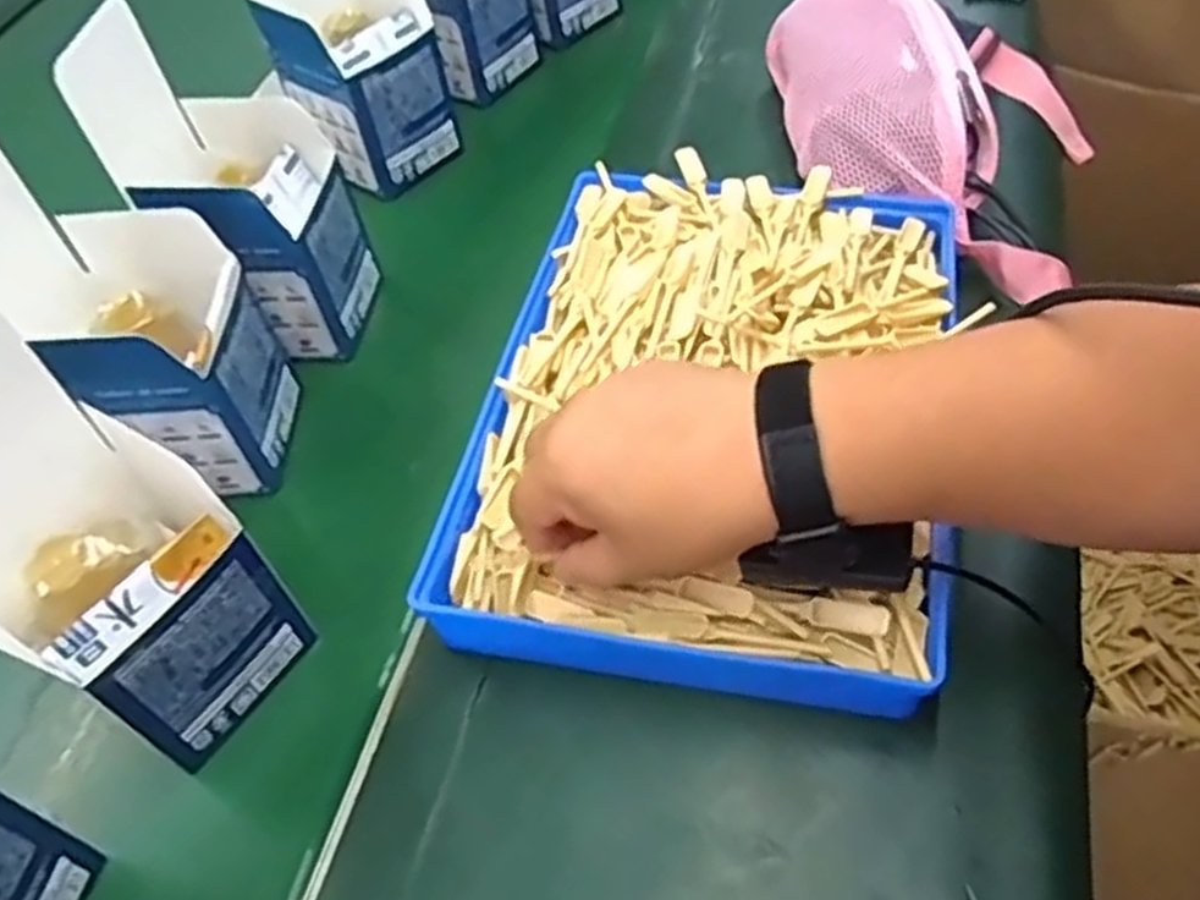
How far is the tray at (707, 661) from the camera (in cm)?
50.8
